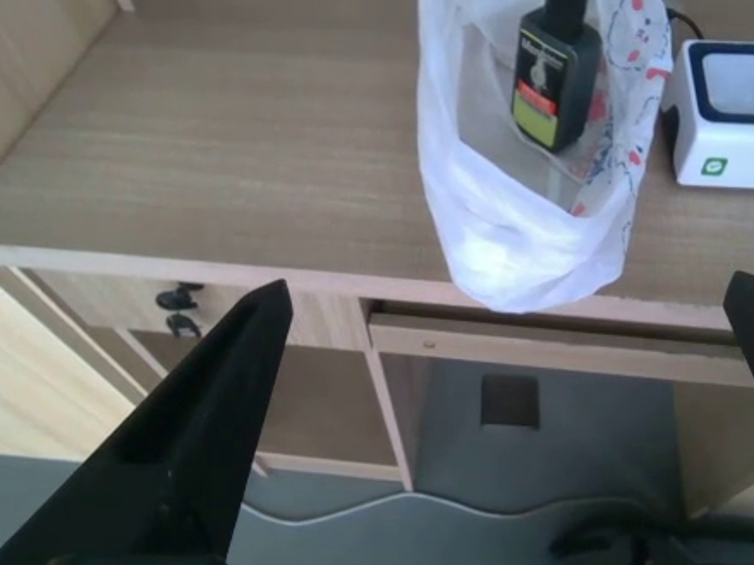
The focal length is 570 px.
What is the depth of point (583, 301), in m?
0.411
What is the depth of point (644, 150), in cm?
36.0
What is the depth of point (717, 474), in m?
0.889
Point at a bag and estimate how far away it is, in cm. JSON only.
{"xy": [531, 208], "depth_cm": 31.9}
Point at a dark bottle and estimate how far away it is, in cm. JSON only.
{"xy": [559, 40], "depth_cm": 41.6}
